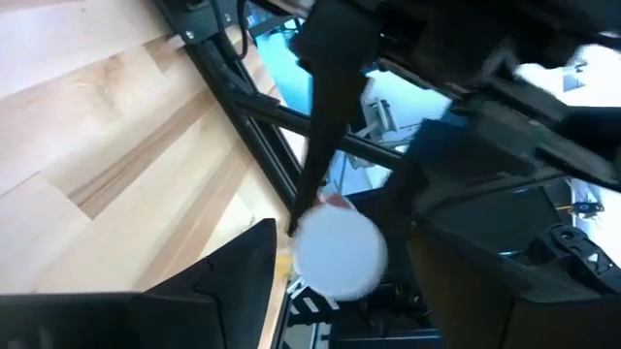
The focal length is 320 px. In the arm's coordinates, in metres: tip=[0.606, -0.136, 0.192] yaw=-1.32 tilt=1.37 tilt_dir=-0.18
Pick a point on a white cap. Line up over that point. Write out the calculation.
White cap: at (340, 245)
Where the gripper would land: (21, 313)
Error right in the image ≈ -0.012 m (measured parallel to the ground, though from here the point appears right of the landing spot)
Error up in the image ≈ -0.012 m (measured parallel to the ground, though from here the point appears above the landing spot)
Image right, in the arm's axes = (cos(yaw), sin(yaw)) = (cos(-1.32), sin(-1.32)) = (0.248, -0.969)
Image up, in the arm's axes = (-sin(yaw), cos(yaw)) = (0.969, 0.248)
Move = error right · image right + error up · image up = -0.012 · (0.248, -0.969) + (-0.012) · (0.969, 0.248) = (-0.015, 0.009) m
Target = tip + move = (0.606, -0.136) + (-0.015, 0.009) = (0.591, -0.127) m
Length of the move = √((-0.015)² + 0.009²) = 0.017 m
Lined up before the move (within 0.02 m)? 0.017 < 0.02, so yes
